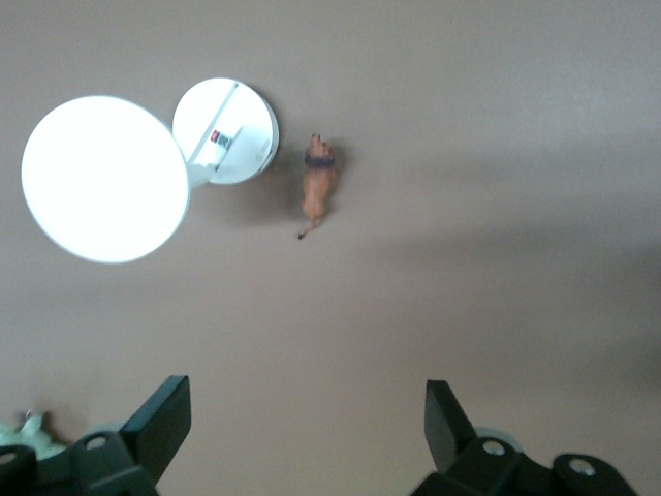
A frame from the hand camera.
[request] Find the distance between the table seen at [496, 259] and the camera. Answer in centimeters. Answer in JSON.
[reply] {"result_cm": 50.6}
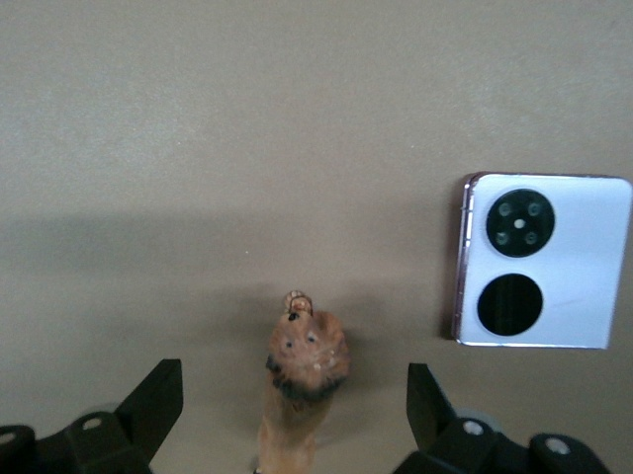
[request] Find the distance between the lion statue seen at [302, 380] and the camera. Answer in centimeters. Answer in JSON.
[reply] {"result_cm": 12.5}
